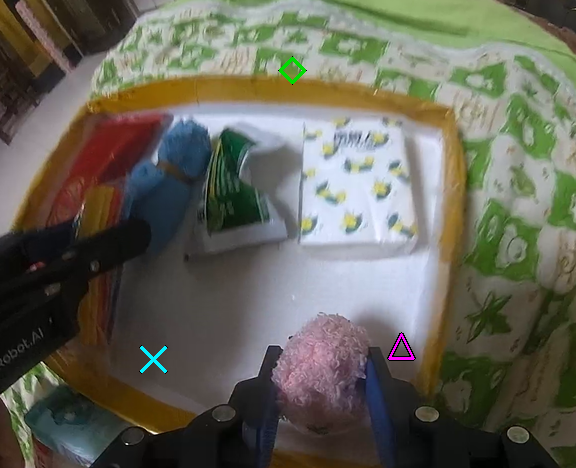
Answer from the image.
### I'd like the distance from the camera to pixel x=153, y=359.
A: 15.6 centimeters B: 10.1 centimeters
A

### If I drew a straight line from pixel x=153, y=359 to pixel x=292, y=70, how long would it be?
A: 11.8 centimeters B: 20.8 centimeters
B

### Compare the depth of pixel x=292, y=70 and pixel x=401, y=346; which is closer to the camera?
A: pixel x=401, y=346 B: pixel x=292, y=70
A

